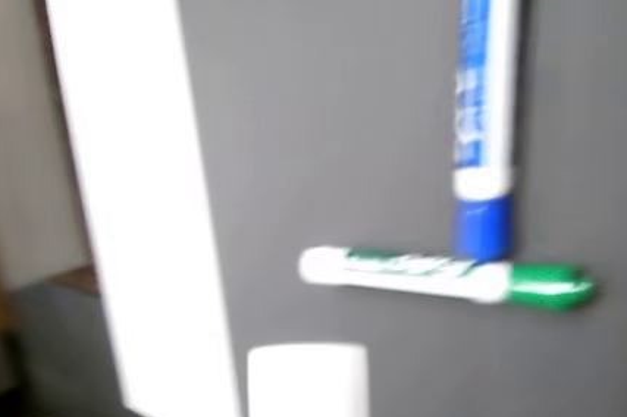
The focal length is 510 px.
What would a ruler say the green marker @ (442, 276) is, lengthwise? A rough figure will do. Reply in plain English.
15 cm or so.
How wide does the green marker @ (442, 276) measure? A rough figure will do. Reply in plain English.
About 2 cm, judging by the image.
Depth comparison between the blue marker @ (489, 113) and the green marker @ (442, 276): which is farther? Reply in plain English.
The green marker is further.
